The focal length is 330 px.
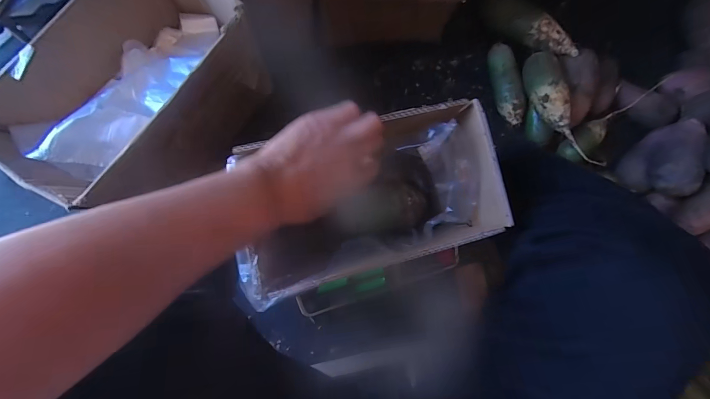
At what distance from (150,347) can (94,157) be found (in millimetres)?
313

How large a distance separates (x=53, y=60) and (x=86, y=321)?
19.69 inches

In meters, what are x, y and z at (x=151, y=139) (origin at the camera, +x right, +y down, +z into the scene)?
(-0.277, -0.082, 0.448)

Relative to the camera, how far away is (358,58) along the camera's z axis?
26.88 inches

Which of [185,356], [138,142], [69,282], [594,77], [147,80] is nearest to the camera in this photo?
[69,282]

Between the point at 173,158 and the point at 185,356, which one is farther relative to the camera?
the point at 173,158

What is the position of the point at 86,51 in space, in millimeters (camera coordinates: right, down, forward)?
(-415, -229, 507)

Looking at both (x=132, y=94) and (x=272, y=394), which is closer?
(x=272, y=394)

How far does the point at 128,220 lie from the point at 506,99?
2.352 feet

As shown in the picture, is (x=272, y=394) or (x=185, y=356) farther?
(x=272, y=394)

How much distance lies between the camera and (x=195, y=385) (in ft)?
1.042

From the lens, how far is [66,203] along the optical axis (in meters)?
0.407

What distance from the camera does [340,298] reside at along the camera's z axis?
2.053 feet

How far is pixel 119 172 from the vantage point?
0.429 metres

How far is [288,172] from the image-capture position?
24.6cm

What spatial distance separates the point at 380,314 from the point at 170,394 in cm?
44.2

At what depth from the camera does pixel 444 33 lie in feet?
2.347

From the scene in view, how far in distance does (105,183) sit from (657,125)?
99.1 cm

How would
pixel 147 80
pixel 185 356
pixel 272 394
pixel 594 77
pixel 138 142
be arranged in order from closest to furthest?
pixel 185 356, pixel 272 394, pixel 138 142, pixel 147 80, pixel 594 77

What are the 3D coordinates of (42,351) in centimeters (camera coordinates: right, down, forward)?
(-14.5, 7.1, 15.2)

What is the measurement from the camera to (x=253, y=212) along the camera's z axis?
0.223 m

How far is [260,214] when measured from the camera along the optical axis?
0.742ft

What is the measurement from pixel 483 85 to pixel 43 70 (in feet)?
2.539
